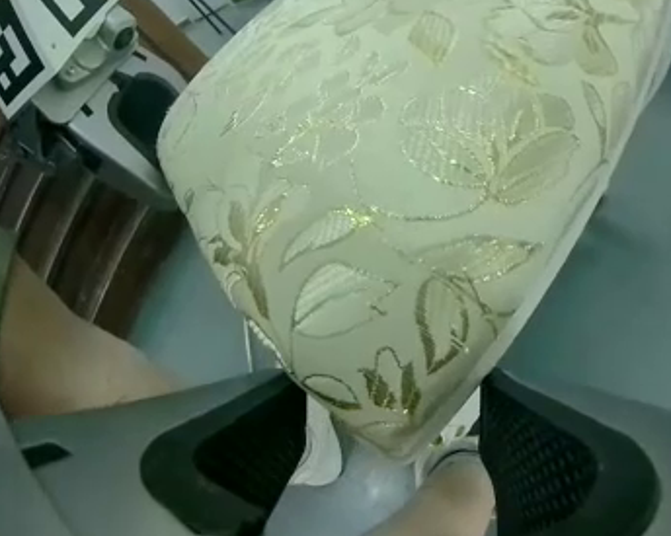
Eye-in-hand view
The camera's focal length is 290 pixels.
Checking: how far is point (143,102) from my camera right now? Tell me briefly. Roughly 19.2 centimeters.
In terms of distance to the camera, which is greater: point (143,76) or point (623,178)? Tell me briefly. Point (623,178), I'd say.
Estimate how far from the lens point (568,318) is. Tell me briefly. 37.2 centimeters from the camera.
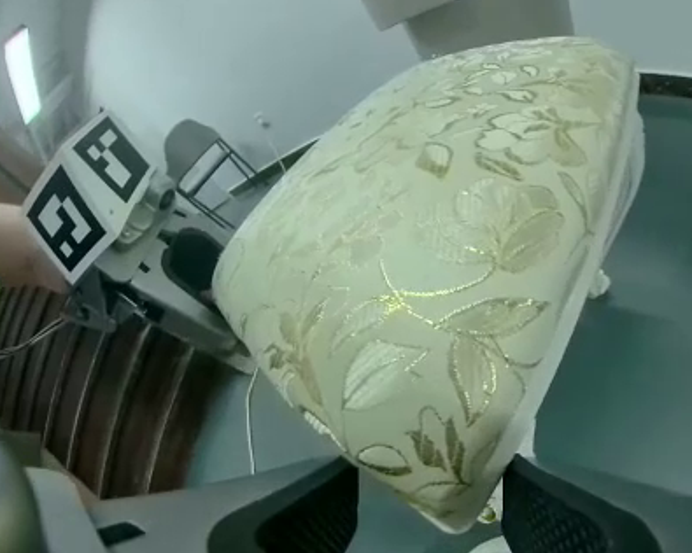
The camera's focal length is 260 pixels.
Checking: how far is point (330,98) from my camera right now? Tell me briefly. Roughly 151.1 centimeters.
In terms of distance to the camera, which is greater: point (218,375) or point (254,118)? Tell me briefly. Point (254,118), I'd say.
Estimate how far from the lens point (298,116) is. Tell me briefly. 173.3 centimeters from the camera.
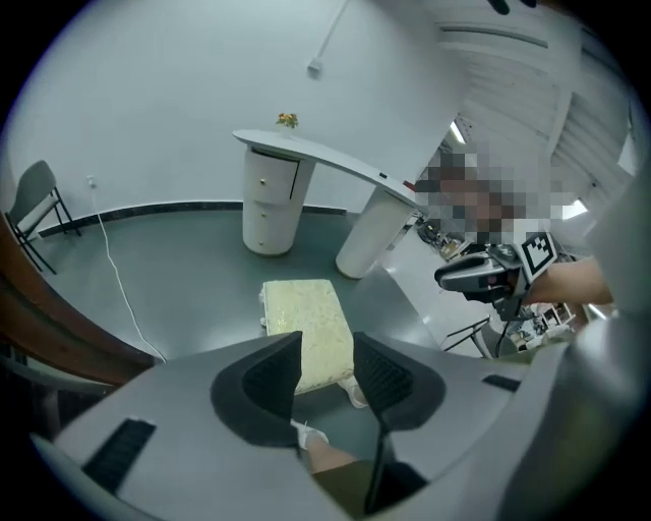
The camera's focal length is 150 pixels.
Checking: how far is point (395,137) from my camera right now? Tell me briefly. Roughly 133.9 centimeters.
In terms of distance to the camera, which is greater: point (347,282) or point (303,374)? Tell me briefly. Point (347,282), I'd say.
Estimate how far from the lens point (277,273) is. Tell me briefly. 106.7 centimeters from the camera.
